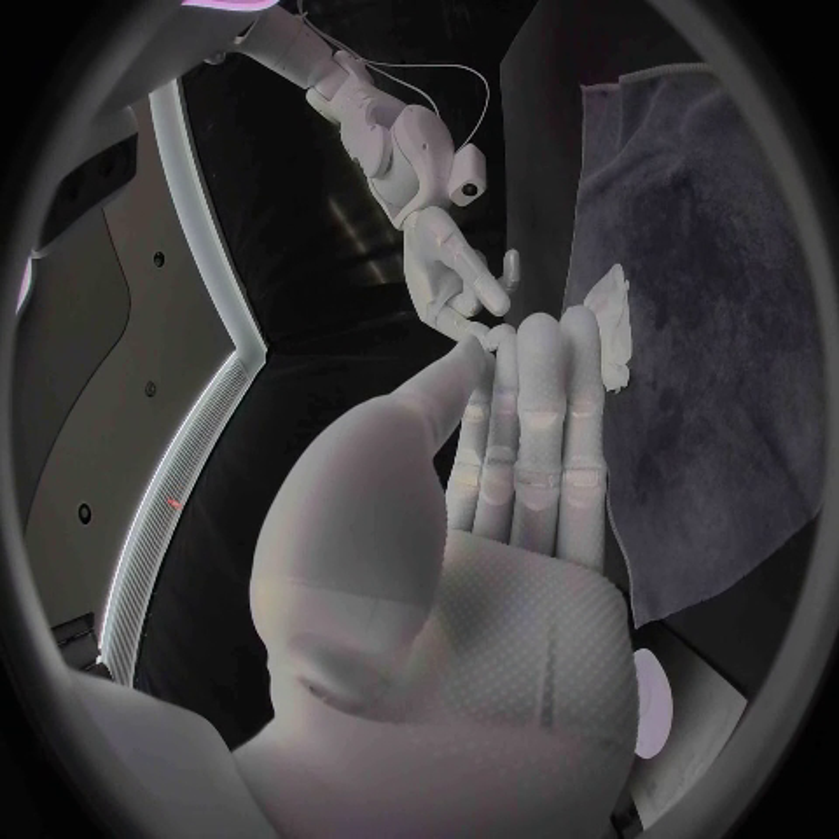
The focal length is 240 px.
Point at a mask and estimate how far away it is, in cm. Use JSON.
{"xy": [609, 324], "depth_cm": 18.0}
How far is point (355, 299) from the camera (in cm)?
119.5
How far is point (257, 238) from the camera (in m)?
0.971
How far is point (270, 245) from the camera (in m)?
1.001
